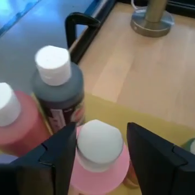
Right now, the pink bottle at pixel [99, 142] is 0.9 inches from the gripper tips.
